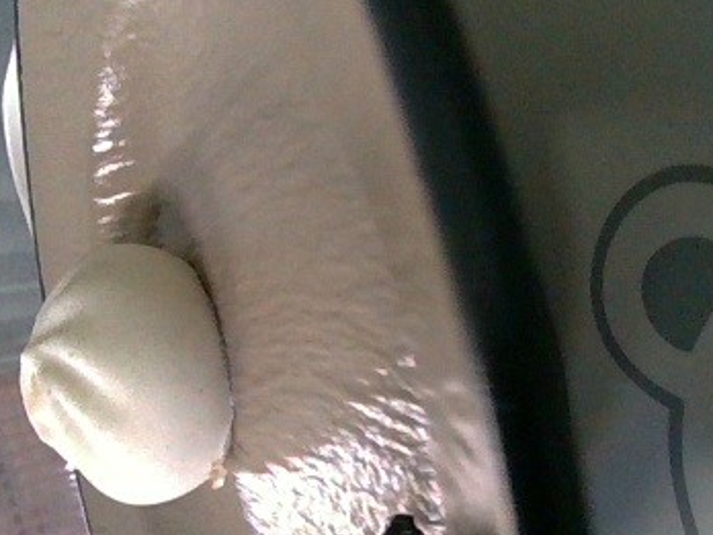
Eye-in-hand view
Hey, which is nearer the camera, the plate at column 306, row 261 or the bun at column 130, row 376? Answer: plate
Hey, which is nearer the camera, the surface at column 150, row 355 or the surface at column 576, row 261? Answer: surface at column 576, row 261
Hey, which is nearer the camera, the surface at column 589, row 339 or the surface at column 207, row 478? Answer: surface at column 589, row 339
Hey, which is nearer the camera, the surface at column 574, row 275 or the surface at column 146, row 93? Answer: surface at column 574, row 275
